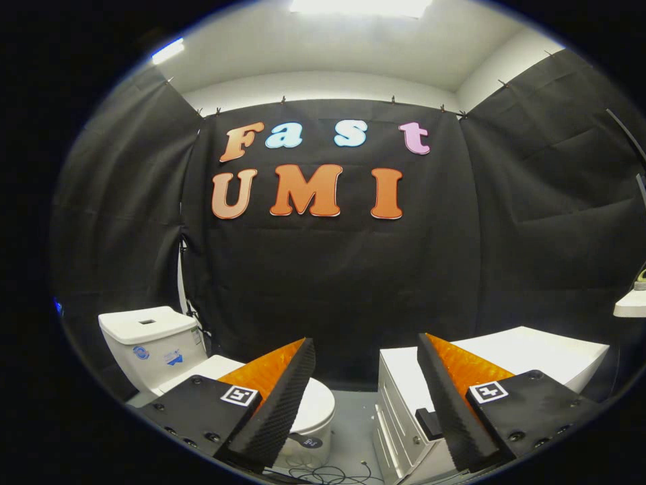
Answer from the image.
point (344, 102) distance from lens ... 1219 millimetres.
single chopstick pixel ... Not visible.
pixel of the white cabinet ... (523, 349)
